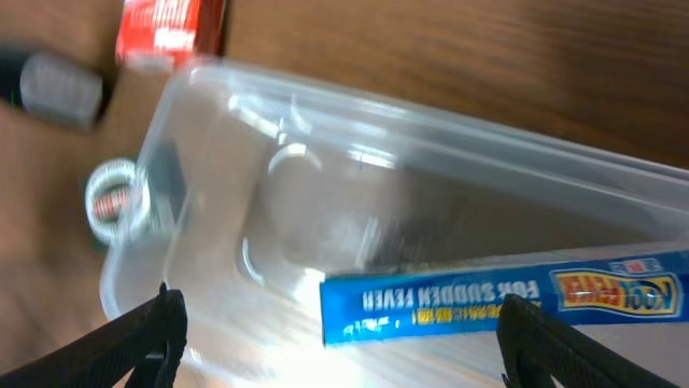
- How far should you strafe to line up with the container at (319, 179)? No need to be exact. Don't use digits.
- left seventeen millimetres
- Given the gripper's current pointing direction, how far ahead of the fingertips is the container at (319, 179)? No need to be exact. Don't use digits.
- one hundred fifty-seven millimetres
